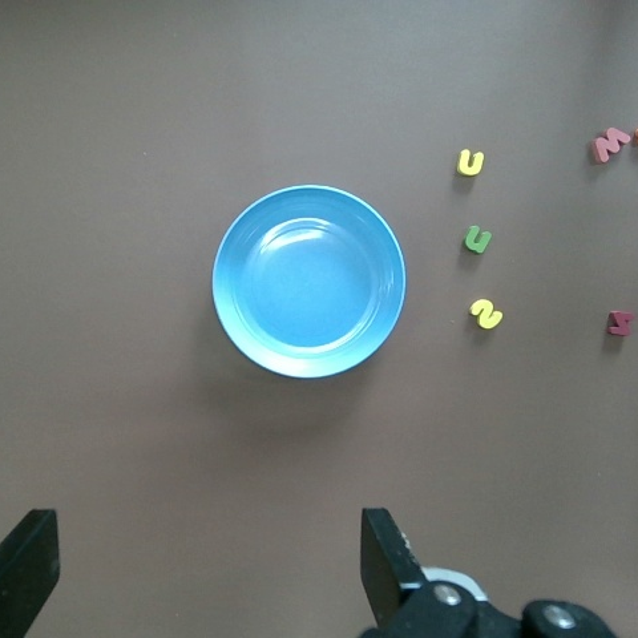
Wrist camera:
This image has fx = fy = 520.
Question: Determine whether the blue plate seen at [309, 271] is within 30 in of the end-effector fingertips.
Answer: yes

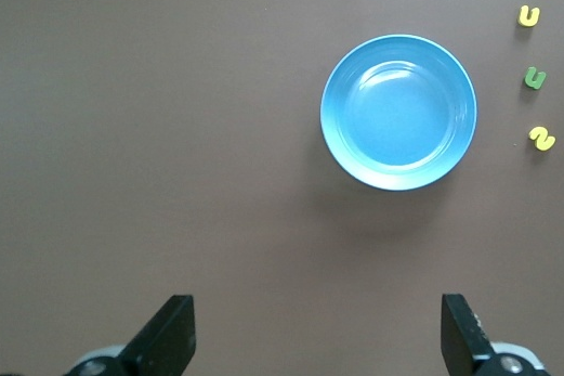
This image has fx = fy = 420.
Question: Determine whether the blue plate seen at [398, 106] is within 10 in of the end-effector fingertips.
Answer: no

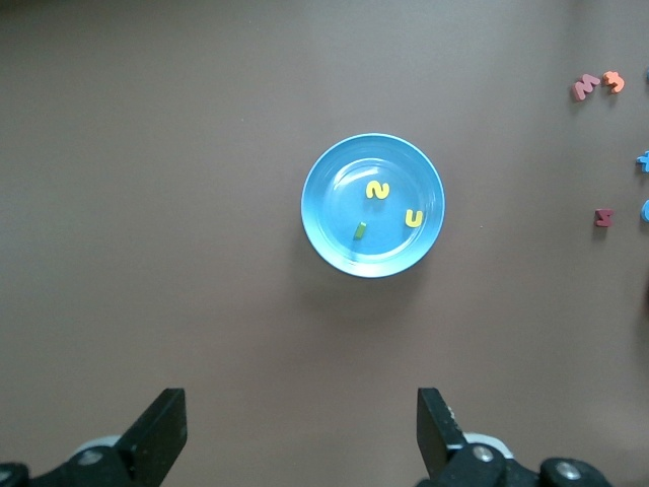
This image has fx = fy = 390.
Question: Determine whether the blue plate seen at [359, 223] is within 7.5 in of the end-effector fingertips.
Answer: no

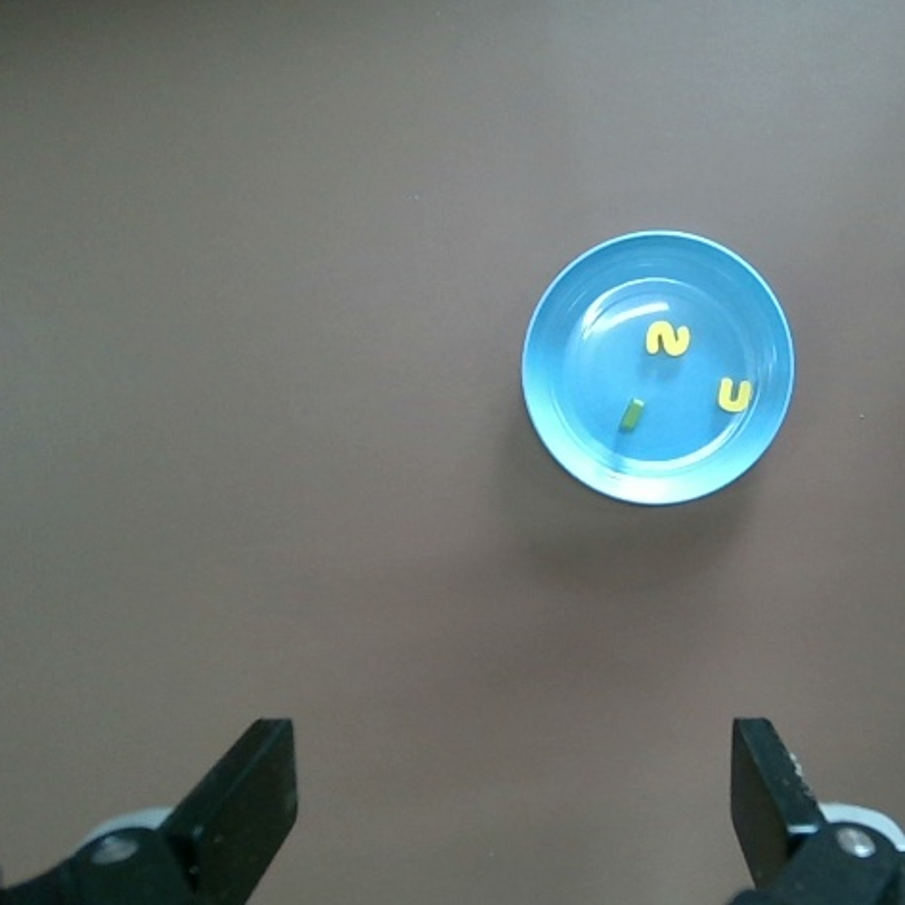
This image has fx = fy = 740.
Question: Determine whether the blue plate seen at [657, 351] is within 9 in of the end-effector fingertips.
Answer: no

